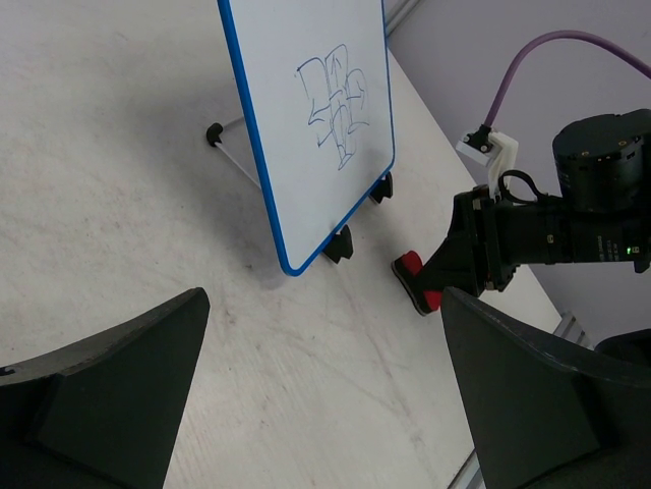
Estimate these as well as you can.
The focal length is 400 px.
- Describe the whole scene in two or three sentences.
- A small whiteboard with a blue frame stands on a pale, scuffed table, with blue scribbles drawn on it. To its right, a black robot arm reaches down to a red and black eraser-like object. Two dark gripper fingers stick into view from the lower left and lower right.
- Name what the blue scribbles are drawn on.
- On the whiteboard
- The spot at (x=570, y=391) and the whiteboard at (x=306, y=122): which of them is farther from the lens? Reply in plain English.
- It's the whiteboard at (x=306, y=122).
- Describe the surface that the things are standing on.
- It is a pale tabletop with scuffs and smudges.
